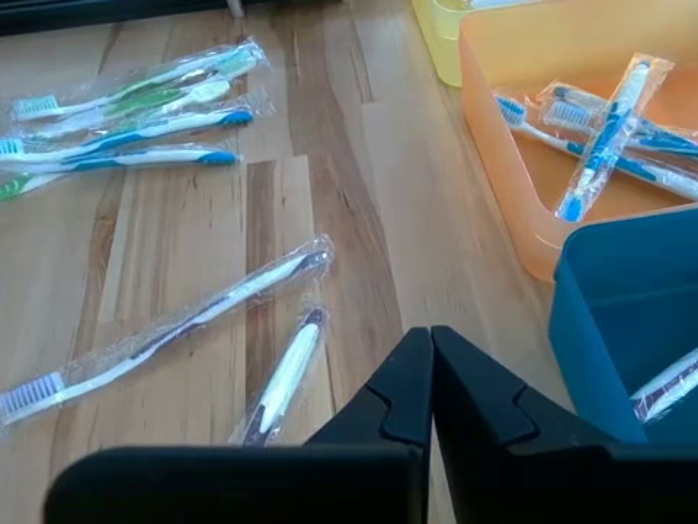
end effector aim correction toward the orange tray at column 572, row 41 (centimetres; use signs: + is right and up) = [+12, +9]
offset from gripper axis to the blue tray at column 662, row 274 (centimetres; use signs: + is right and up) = [+13, -4]
